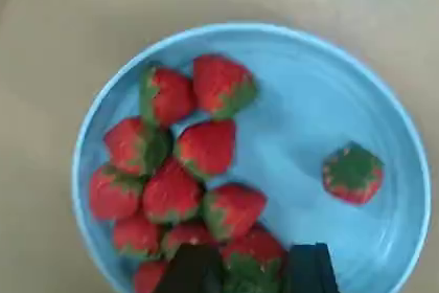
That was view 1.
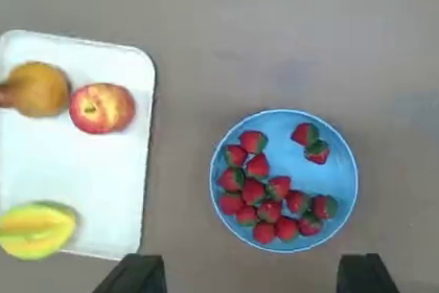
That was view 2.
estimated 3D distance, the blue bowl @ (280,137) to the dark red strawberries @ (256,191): 8 centimeters
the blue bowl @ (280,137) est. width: 20 centimeters
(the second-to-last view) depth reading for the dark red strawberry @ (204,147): 21 centimeters
